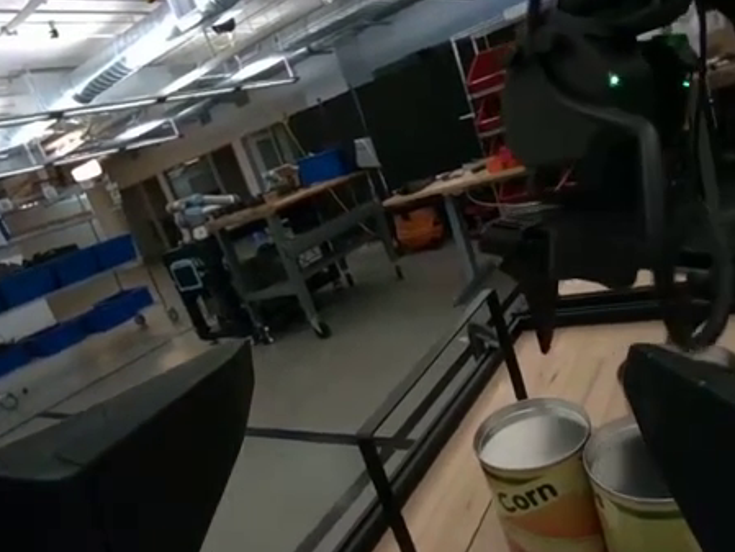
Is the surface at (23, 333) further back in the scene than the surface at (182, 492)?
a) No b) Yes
b) Yes
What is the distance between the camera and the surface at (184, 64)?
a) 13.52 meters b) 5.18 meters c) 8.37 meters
b) 5.18 meters
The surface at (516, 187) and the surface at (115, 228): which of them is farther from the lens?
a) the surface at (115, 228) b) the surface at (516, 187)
a) the surface at (115, 228)
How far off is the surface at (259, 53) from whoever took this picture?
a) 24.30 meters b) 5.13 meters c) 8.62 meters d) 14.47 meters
b) 5.13 meters
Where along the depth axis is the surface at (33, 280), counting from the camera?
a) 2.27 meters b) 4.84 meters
b) 4.84 meters
